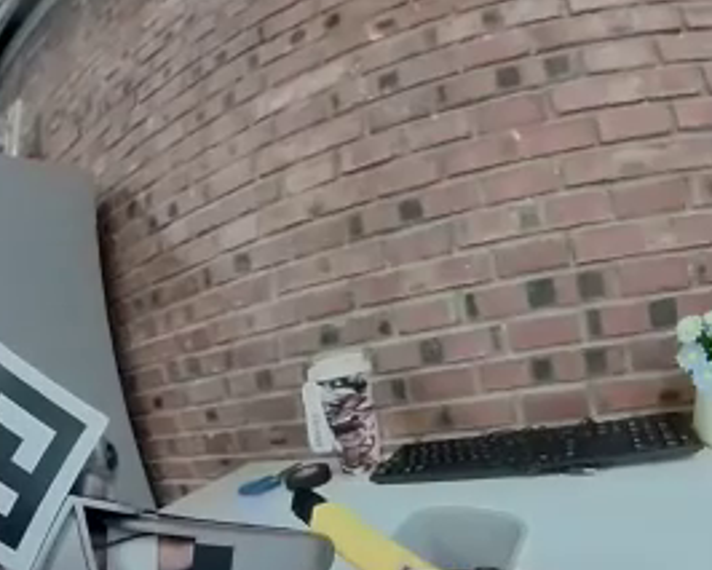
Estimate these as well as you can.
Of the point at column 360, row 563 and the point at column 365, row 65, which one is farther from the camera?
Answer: the point at column 365, row 65
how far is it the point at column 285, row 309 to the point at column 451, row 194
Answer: 36.4 cm
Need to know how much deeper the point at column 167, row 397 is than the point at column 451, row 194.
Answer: 32.5 cm
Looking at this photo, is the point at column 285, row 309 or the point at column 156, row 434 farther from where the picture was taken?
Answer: the point at column 156, row 434
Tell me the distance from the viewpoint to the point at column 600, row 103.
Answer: 52.1 cm
